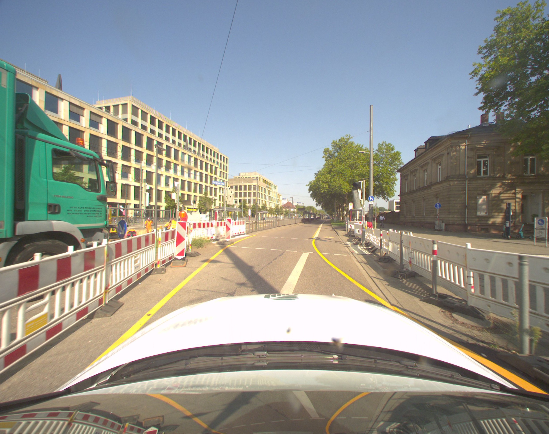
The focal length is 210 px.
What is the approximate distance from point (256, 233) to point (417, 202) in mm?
24632

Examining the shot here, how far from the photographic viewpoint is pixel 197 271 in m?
6.00

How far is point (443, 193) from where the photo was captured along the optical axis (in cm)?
2256

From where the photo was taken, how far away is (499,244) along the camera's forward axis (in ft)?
42.0

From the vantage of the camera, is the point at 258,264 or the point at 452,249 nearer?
the point at 452,249

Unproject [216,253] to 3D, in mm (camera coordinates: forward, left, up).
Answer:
(8552, 2559, -1561)

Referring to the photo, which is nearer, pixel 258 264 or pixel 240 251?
pixel 258 264

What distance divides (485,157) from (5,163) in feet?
112

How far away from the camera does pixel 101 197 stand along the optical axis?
4.65 m

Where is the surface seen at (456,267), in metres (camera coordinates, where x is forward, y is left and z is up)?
(3.73, -3.24, -0.92)

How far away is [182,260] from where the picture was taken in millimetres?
6159

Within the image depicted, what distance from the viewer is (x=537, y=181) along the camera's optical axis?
63.1 ft

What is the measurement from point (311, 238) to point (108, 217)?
1269cm

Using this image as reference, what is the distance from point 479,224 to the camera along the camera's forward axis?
20.3 meters

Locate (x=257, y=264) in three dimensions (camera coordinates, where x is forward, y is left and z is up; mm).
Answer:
(6834, 702, -1606)

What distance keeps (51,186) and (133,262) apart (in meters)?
1.91

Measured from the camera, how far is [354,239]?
52.2 ft

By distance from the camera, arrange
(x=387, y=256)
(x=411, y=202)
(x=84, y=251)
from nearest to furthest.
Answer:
(x=84, y=251)
(x=387, y=256)
(x=411, y=202)

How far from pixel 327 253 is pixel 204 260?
5.24 metres

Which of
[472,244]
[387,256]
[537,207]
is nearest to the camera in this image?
[387,256]

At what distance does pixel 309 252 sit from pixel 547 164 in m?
21.0

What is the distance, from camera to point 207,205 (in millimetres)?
54556

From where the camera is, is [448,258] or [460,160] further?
[460,160]
